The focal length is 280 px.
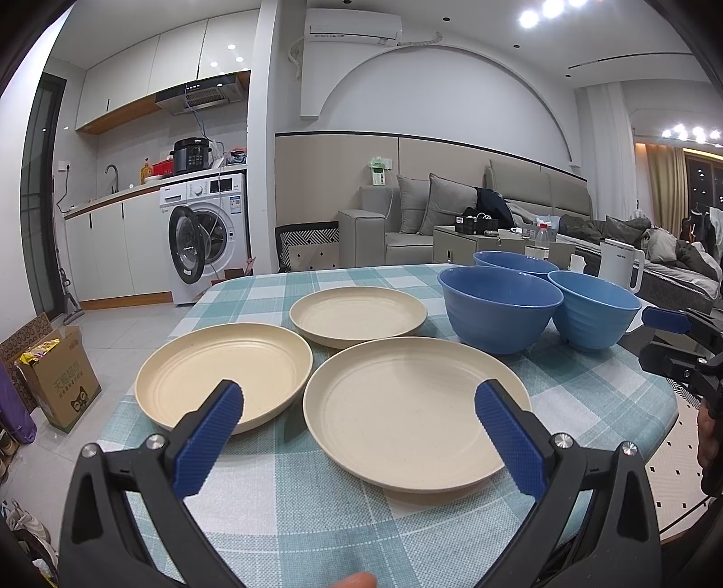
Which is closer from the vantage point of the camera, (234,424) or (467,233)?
(234,424)

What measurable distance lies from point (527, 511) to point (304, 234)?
7.506ft

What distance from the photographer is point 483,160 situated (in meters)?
2.259

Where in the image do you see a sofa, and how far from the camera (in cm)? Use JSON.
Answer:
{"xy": [411, 250], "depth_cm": 163.4}

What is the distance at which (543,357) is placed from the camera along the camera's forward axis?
0.990ft

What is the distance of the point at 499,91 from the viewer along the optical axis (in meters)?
2.022

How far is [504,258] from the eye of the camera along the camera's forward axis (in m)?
0.516

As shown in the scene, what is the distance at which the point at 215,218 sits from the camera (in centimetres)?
153.0

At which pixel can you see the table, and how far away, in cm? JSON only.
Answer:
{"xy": [280, 498], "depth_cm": 14.9}

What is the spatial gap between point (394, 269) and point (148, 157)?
8.275 ft

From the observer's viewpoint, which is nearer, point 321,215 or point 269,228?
point 269,228

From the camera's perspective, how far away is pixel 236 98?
1686 mm

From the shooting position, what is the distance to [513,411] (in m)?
0.082

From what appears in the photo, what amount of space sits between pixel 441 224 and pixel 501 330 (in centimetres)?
179.7

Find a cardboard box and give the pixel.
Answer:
(59, 380)

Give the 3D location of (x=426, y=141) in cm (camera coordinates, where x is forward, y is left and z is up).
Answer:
(212.9, -59.4, 141.2)

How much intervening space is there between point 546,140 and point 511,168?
0.868 metres

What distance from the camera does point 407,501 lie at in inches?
5.82

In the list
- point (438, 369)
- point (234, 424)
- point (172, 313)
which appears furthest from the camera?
point (172, 313)

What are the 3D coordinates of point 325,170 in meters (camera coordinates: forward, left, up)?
(2.086, 0.278, 1.063)
